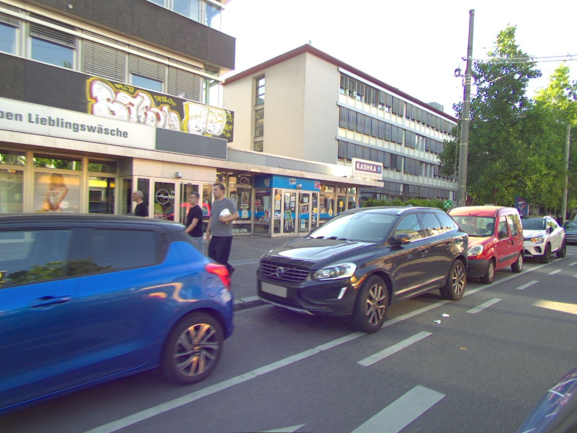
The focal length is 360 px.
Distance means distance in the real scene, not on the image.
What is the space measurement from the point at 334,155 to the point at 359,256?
105ft

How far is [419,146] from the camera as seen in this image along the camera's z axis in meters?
48.4

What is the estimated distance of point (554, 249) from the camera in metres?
12.7

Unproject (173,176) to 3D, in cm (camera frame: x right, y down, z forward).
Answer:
(-411, -138, 1259)

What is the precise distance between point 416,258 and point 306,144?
28275mm

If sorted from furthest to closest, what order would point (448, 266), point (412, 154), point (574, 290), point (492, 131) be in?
point (412, 154) > point (492, 131) > point (574, 290) > point (448, 266)

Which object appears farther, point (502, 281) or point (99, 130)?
point (99, 130)

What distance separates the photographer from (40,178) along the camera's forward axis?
10.9 metres

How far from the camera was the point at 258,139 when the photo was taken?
124ft

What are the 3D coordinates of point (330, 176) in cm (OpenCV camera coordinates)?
(216, -198, 1845)

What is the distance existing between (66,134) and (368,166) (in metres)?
15.6

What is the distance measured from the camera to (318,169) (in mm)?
20095

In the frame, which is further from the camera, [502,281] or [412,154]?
[412,154]

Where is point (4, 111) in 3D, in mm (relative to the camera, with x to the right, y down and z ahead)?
(-7533, -2680, 9140)

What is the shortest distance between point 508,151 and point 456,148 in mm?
3524

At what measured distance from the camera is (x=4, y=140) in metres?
9.02

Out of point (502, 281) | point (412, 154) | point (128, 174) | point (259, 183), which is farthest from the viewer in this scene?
point (412, 154)

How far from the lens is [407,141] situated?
45944 mm

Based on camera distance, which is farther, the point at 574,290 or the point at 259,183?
the point at 259,183

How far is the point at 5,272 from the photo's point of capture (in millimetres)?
3314

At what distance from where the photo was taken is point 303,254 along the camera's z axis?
15.5ft

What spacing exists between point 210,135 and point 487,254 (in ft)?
32.6

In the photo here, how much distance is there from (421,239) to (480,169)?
24937 millimetres
